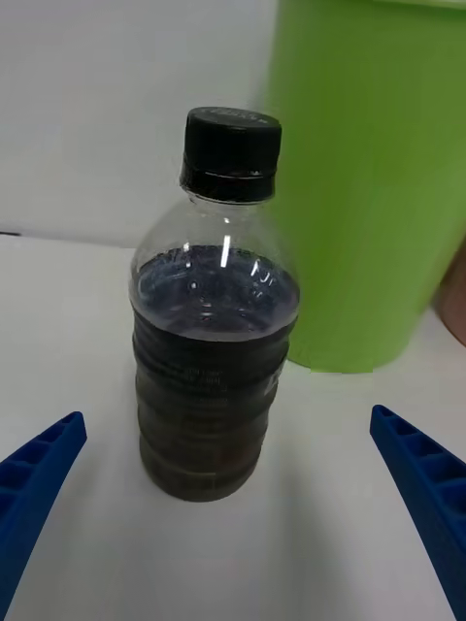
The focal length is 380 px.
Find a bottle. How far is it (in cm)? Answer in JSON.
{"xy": [214, 303], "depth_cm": 12.7}
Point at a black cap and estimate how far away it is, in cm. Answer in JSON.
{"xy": [218, 153], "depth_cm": 11.0}
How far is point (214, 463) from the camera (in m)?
0.175
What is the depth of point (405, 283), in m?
0.245
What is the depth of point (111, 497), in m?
0.196
